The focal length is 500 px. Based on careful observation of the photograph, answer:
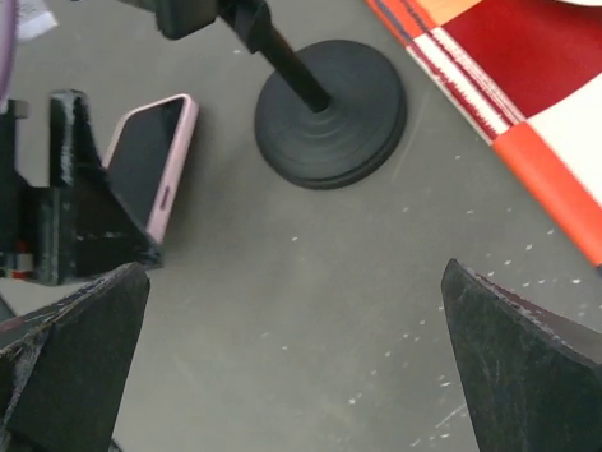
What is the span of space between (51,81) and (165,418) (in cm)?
33.3

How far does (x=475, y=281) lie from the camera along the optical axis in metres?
0.13

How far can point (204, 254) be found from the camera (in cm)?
37.0

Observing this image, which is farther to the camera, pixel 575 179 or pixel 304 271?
pixel 304 271

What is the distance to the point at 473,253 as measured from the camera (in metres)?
0.30

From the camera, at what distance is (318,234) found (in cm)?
34.3

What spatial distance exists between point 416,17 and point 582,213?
6.80 inches

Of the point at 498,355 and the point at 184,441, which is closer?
the point at 498,355

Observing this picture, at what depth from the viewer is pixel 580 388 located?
78mm

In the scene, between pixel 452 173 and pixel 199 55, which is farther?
pixel 199 55

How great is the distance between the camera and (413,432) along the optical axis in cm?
29.3

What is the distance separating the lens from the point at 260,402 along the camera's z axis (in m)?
0.33

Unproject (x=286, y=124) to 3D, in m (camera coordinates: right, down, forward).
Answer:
(-0.010, -0.072, 0.351)

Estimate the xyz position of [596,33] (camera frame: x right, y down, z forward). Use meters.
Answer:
(0.187, -0.121, 0.306)

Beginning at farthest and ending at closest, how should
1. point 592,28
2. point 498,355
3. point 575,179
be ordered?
point 592,28
point 575,179
point 498,355

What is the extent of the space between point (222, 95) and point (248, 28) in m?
0.18

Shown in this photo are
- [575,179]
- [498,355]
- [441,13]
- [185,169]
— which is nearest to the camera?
[498,355]

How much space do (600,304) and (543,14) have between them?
7.40 inches

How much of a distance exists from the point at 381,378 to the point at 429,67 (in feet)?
0.67

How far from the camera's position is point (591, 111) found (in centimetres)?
29.6

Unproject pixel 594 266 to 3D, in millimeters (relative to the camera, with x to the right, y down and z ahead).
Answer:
(162, 22, 272)

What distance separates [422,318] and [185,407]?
17.2cm

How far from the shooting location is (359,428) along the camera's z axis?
30.4 centimetres
